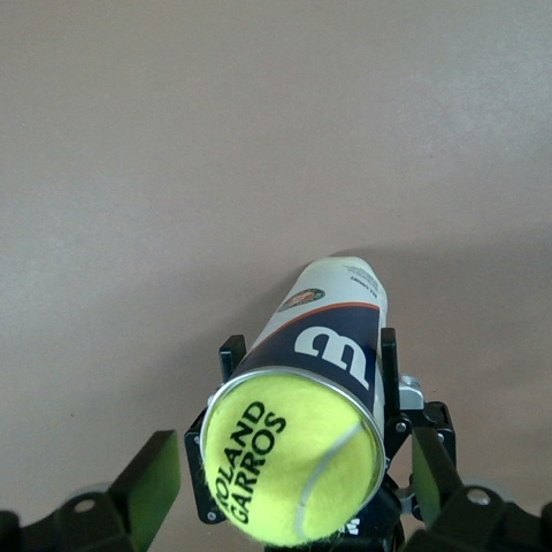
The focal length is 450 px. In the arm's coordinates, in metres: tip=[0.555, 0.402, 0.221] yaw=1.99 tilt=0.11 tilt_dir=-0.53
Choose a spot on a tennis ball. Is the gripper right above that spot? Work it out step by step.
Tennis ball: pixel (290, 449)
Where the gripper would land: (295, 439)
Gap right in the image: about 0.000 m
Gap up in the image: about 0.005 m (measured in the arm's xy plane; from this camera angle, the point appears below the landing spot)
Image right, in the arm's axes = (cos(yaw), sin(yaw)) = (cos(1.99), sin(1.99)) = (-0.407, 0.913)
Image up, in the arm's axes = (-sin(yaw), cos(yaw)) = (-0.913, -0.407)
Move = gap right * image right + gap up * image up = 0.000 * (-0.407, 0.913) + 0.005 * (-0.913, -0.407) = (-0.005, -0.002) m
Goal = tip + move = (0.555, 0.402) + (-0.005, -0.002) = (0.550, 0.400) m
Distance to move = sqrt((-0.005)^2 + (-0.002)^2) = 0.005 m
Lined up (within 0.02 m)? 0.005 < 0.02, so yes
